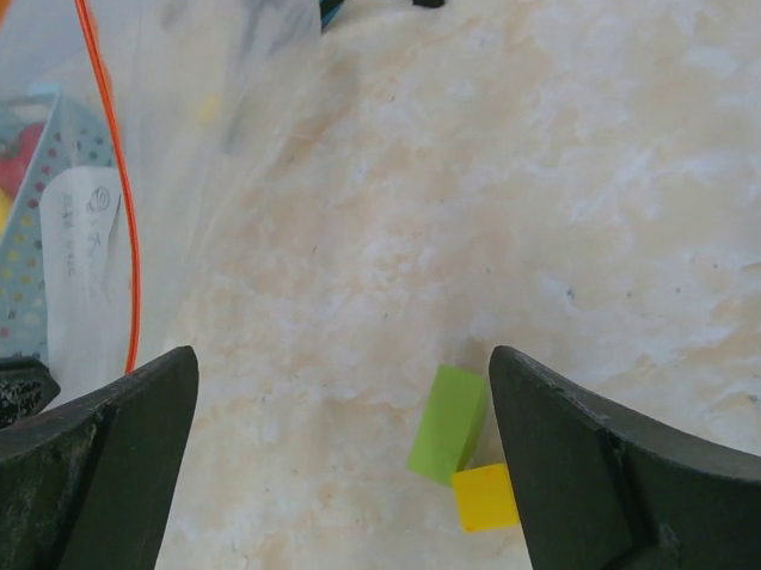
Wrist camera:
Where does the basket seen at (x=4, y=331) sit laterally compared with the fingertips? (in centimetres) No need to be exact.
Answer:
Best guess: 27 centimetres to the left.
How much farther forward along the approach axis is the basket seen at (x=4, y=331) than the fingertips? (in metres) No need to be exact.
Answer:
Still 0.15 metres.
